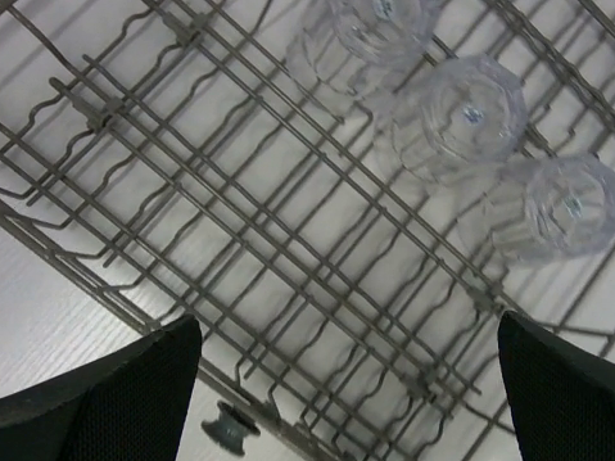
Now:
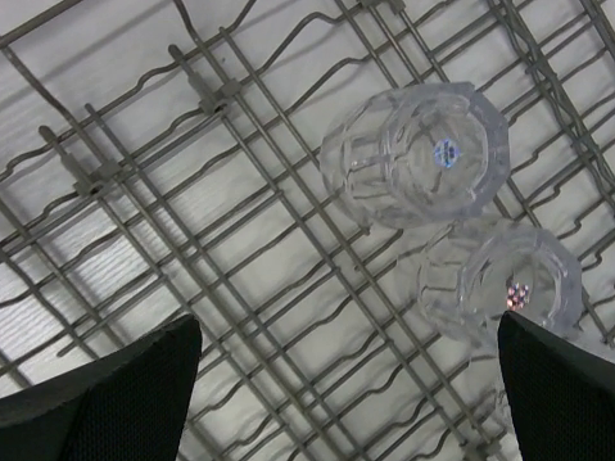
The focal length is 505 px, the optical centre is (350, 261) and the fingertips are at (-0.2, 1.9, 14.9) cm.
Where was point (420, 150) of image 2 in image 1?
[364, 11]
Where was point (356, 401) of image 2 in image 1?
[368, 268]
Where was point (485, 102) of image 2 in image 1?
out of view
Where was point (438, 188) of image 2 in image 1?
[387, 37]
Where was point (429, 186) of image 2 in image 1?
[378, 38]
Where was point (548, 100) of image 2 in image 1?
out of view
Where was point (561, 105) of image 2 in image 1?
out of view
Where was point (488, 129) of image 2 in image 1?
out of view
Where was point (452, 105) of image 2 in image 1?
out of view
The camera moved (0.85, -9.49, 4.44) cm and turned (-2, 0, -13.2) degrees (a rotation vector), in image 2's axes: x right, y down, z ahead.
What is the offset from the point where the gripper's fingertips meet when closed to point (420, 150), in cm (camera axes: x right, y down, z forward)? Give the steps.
In image 1: (364, 11)
Lens distortion: small
Corrected for the turn = (364, 11) rotated by (2, 0, 13.2) degrees = (424, -1)
Parallax in y = -1 − 150 = -151 px
Pixels from centre = -1 − 261 = -262 px
Depth = (focal length × move down − pixels from centre × move ahead) / parallax = (505 × (-9.49) − (-262) × 4.44) / (-151) = (-4792.45 − (-1163.28)) / (-151) = -3629.17 / (-151) = 24.0 cm
Right of the camera = (x − centre x) × depth / focal length = (420 − 350) × 24.0 / 505 = 3.3 cm
Down from the camera = (y − centre y) × depth / focal length = (150 − 261) × 24.0 / 505 = -5.3 cm
Offset = (right, down, depth) − fingertips = (3.3, -5.3, 24.0) − (-0.2, 1.9, 14.9) = (3.5, -7.2, 9.1) cm
Is that point where the fingertips would close? no
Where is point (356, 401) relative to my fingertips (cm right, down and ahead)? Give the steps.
In image 1: (368, 268)
Lens distortion: small
Corrected for the turn = (368, 268) rotated by (2, 0, 13.2) degrees = (368, 254)
Parallax in y = 254 − 401 = -147 px
Pixels from centre = 254 − 261 = -7 px
Depth = (focal length × move down − pixels from centre × move ahead) / parallax = (505 × (-9.49) − (-7) × 4.44) / (-147) = (-4792.45 − (-31.08)) / (-147) = -4761.37 / (-147) = 32.4 cm
Right of the camera = (x − centre x) × depth / focal length = (356 − 350) × 32.4 / 505 = 0.4 cm
Down from the camera = (y − centre y) × depth / focal length = (401 − 261) × 32.4 / 505 = 9.0 cm
Offset = (right, down, depth) − fingertips = (0.4, 9.0, 32.4) − (-0.2, 1.9, 14.9) = (0.6, 7.1, 17.5) cm
Is that point where the fingertips would close? no
